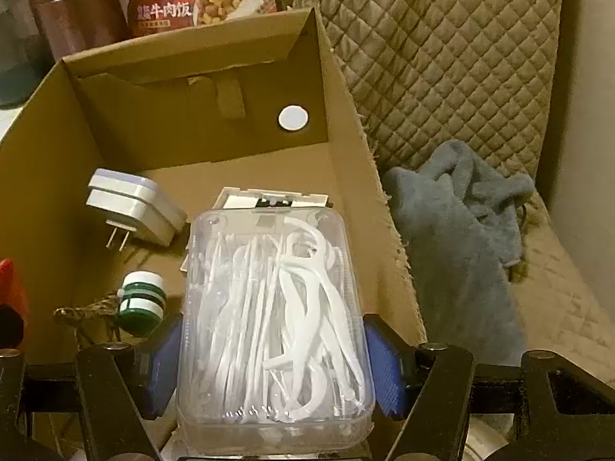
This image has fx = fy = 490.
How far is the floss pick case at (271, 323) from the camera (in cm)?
13.1
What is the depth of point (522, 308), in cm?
63.5
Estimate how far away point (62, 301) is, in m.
0.32
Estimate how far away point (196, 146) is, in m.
0.43
